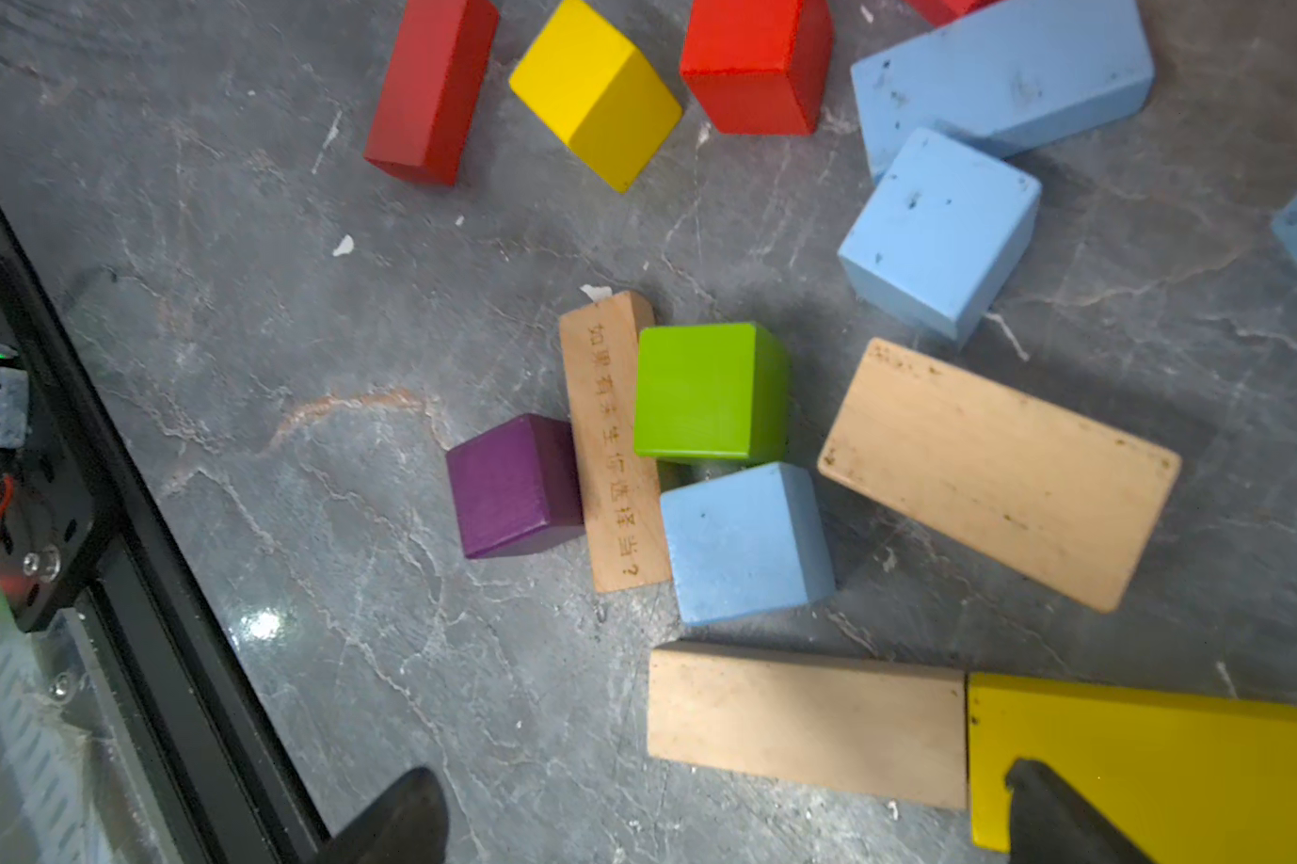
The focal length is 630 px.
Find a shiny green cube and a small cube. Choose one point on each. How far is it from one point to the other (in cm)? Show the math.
Shiny green cube: pixel (709, 369), depth ≈ 14.5 cm
Small cube: pixel (746, 541), depth ≈ 13.8 cm
Difference across the image ≈ 3.7 cm
Depth difference = 14.5 − 13.8 = 0.7 cm
Distance = √(difference across the image² + depth difference²) = √(3.7² + 0.7²) = 3.8 cm
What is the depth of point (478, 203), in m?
0.22
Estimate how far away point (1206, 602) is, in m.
0.13
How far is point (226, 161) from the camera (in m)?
0.27
